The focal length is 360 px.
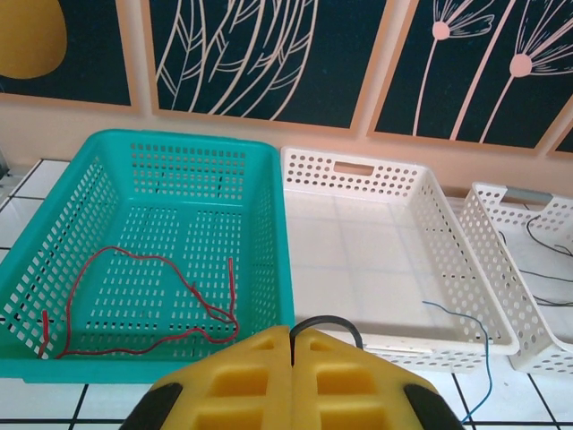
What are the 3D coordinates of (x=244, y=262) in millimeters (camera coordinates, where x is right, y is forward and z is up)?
(-55, 485, -63)

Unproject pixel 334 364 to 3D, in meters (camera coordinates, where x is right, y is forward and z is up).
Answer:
(0.010, 0.072, -0.030)

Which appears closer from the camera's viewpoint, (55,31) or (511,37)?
(55,31)

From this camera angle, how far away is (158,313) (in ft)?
1.353

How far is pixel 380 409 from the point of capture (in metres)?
0.059

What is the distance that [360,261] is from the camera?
52.0 cm

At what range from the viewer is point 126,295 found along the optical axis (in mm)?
423

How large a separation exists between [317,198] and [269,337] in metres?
0.536

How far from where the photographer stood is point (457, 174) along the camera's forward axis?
667mm

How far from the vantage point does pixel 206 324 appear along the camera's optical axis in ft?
1.345

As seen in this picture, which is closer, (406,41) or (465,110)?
(406,41)

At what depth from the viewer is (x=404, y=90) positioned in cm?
55.2

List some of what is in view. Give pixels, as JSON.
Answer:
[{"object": "black cable", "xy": [326, 321]}, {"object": "red cable", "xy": [144, 261]}]

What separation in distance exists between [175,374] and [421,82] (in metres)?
0.581

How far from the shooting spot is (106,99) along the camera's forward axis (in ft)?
1.749

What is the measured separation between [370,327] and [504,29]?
1.501ft

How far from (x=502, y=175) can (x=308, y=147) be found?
393mm

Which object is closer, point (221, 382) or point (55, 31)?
point (221, 382)
